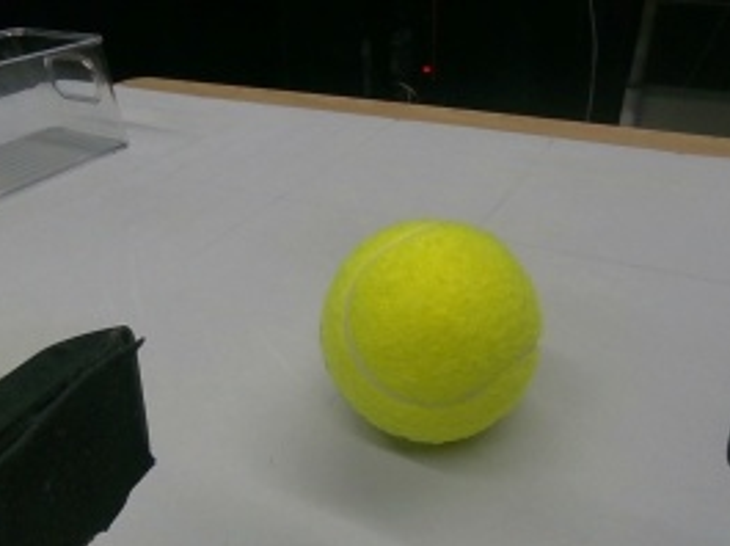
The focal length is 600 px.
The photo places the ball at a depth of 15.1 cm.
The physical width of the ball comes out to 6.2 cm.
